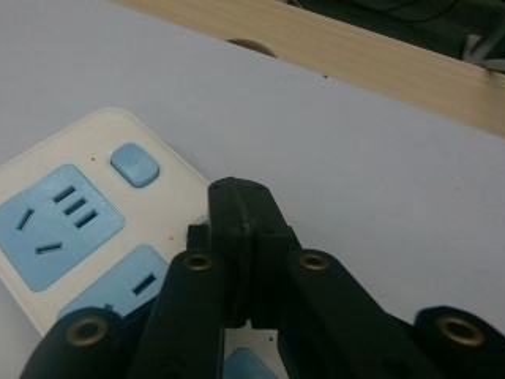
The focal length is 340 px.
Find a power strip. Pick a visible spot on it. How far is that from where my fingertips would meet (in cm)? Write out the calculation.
Where the fingertips would meet: pixel (231, 215), depth ≈ 11.2 cm
Power strip: pixel (78, 215), depth ≈ 11.2 cm
Ahead = object depth - fingertip depth = 11.2 - 11.2 = 0.0 cm
Right of the fingertips ≈ -5.0 cm
Down from the fingertips ≈ 0.0 cm
Total distance = sqrt(ahead^2 + right^2 + down^2) = sqrt(0.0^2 + (-5.0)^2 + 0.0^2) = 5.0 cm
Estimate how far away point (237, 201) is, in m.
0.09
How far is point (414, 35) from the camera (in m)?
1.20
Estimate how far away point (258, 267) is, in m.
0.08
